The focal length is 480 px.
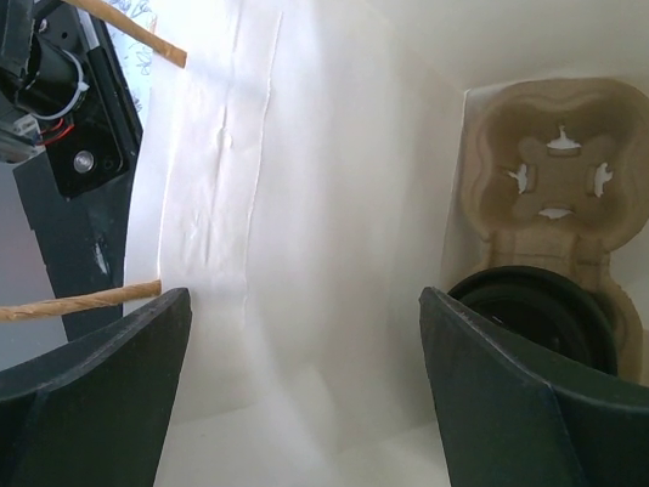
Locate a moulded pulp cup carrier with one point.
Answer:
(560, 166)

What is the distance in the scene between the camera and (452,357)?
117 mm

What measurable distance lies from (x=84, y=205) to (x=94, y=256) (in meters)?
0.05

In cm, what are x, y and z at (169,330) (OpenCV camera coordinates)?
(-4.2, 2.4, 12.8)

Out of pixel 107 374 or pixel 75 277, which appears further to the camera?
pixel 75 277

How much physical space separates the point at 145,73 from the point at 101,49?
5.3 centimetres

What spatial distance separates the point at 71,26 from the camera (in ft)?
1.43

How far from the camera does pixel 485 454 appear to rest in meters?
0.10

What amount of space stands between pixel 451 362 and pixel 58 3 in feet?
1.62

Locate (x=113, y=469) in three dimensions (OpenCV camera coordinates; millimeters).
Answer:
(-42, 45, 92)

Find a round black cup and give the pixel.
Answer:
(539, 312)

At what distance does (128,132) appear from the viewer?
0.42m

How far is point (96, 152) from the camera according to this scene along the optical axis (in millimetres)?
419

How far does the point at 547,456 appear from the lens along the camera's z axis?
7.2 cm

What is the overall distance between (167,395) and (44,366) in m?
0.05

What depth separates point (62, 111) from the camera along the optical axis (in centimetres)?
41.5

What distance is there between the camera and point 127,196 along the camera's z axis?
1.356 feet

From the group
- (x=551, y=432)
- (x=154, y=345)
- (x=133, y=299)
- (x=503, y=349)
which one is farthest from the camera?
(x=133, y=299)

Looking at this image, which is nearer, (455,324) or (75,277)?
(455,324)
